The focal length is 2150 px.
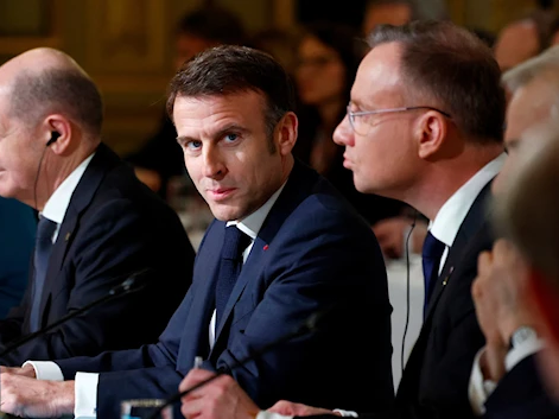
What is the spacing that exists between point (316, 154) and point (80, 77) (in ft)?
14.7

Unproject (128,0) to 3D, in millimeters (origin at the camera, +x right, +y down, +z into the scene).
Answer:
(-998, -1383, 14262)

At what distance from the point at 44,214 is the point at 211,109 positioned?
144 cm

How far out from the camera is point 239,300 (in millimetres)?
4446

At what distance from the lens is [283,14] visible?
1464cm

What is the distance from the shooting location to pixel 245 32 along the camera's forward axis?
42.8 ft

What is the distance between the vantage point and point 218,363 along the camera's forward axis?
4.22m

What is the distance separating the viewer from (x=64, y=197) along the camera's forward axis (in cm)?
577

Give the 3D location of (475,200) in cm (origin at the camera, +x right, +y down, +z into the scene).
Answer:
(39, -2, 425)

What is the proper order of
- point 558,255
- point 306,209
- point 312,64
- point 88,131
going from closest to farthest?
1. point 558,255
2. point 306,209
3. point 88,131
4. point 312,64

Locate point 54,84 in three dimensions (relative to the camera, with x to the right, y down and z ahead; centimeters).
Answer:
(-61, -34, 582)

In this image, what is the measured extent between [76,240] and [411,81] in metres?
1.29

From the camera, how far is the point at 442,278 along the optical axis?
4.03 meters

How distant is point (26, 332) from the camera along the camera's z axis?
572cm

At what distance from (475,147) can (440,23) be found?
294 millimetres

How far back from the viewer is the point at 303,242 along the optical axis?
4314 mm

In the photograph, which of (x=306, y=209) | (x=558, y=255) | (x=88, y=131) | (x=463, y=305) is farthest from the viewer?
(x=88, y=131)

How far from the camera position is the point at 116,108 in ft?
46.7

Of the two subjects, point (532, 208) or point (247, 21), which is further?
point (247, 21)

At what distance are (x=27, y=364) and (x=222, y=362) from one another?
695mm

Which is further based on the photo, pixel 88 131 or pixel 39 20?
pixel 39 20

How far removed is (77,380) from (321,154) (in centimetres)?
593

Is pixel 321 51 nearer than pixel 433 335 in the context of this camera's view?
No
